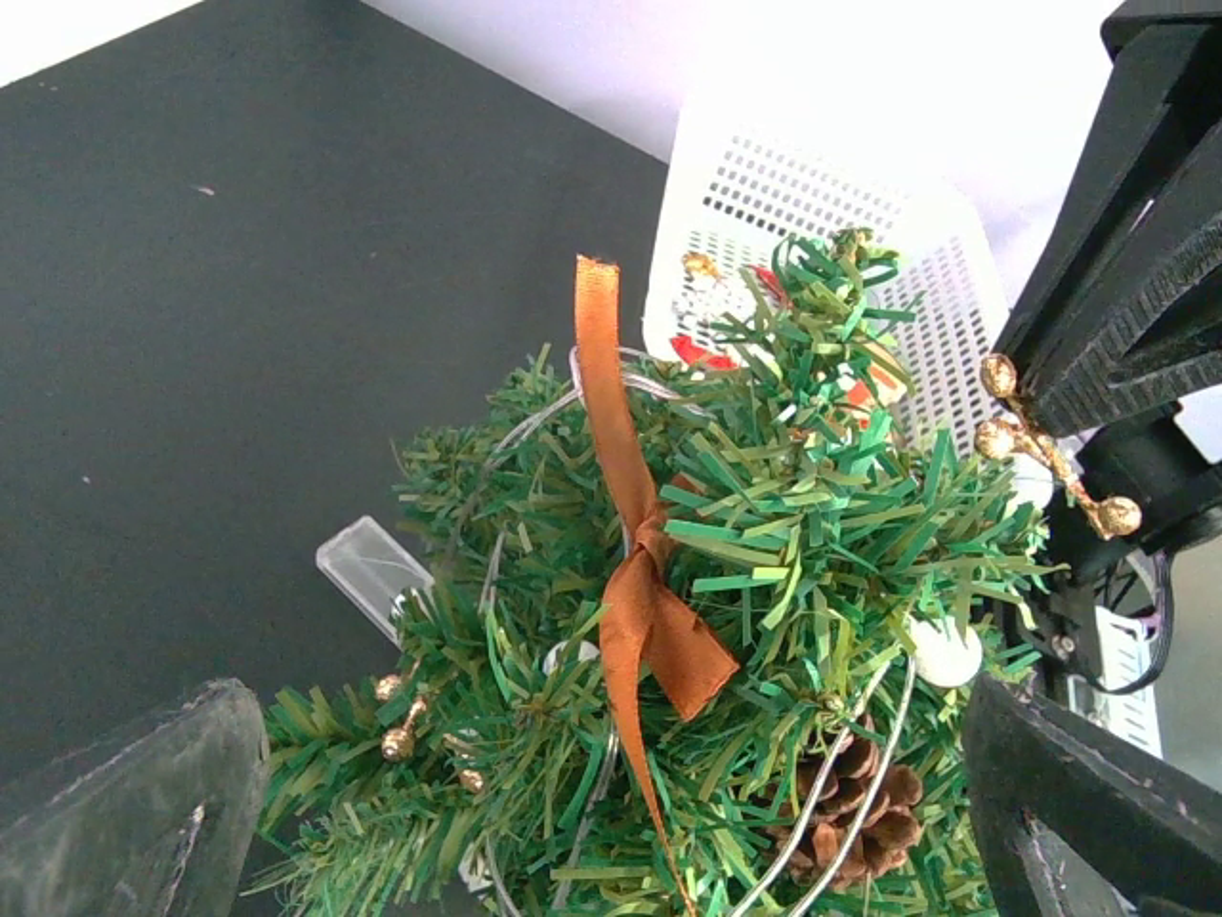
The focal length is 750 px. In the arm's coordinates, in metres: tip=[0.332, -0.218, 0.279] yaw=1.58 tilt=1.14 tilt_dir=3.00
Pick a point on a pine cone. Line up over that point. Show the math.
Pine cone: pixel (888, 830)
Where the gripper would land: (506, 842)
Offset right in the image ≈ 0.081 m
Offset up in the image ≈ 0.004 m
Image right, in the arm's axes = (cos(yaw), sin(yaw)) = (cos(1.58), sin(1.58)) = (-0.009, 1.000)
Image up, in the arm's axes = (-sin(yaw), cos(yaw)) = (-1.000, -0.009)
Move = offset right × image right + offset up × image up = 0.081 × (-0.009, 1.000) + 0.004 × (-1.000, -0.009) = (-0.005, 0.081) m
Goal = tip + move = (0.332, -0.218) + (-0.005, 0.081) = (0.327, -0.137) m
Distance to move = √((-0.005)² + 0.081²) = 0.081 m
Lined up before moving (within 0.02 m)? 0.081 ≥ 0.02, so no
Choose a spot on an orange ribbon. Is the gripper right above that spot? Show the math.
Orange ribbon: pixel (646, 625)
Where the gripper would land: (506, 842)
Offset right in the image ≈ 0.014 m
Offset up in the image ≈ 0.028 m
Image right, in the arm's axes = (cos(yaw), sin(yaw)) = (cos(1.58), sin(1.58)) = (-0.009, 1.000)
Image up, in the arm's axes = (-sin(yaw), cos(yaw)) = (-1.000, -0.009)
Move = offset right × image right + offset up × image up = 0.014 × (-0.009, 1.000) + 0.028 × (-1.000, -0.009) = (-0.028, 0.014) m
Goal = tip + move = (0.332, -0.218) + (-0.028, 0.014) = (0.304, -0.204) m
Distance to move = √((-0.028)² + 0.014²) = 0.031 m
Lined up (within 0.02 m)? 0.031 ≥ 0.02, so no
